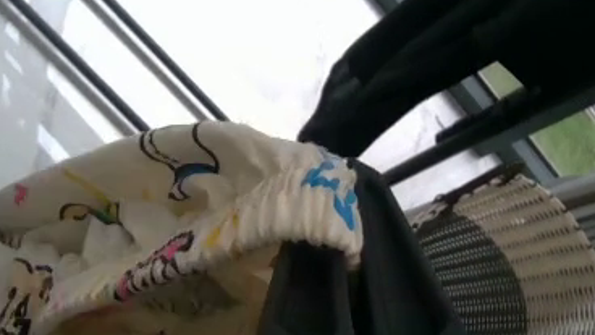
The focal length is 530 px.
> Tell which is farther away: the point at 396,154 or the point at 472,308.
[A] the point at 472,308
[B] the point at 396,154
[B] the point at 396,154
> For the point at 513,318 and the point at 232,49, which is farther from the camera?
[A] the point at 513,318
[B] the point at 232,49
[B] the point at 232,49
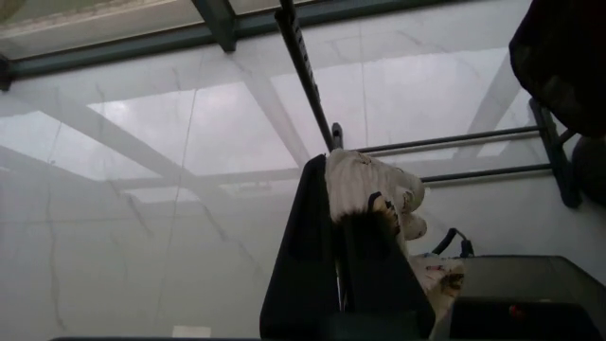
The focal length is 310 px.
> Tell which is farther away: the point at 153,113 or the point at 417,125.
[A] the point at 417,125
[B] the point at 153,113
[B] the point at 153,113
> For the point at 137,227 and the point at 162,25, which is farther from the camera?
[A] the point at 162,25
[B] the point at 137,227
[A] the point at 162,25
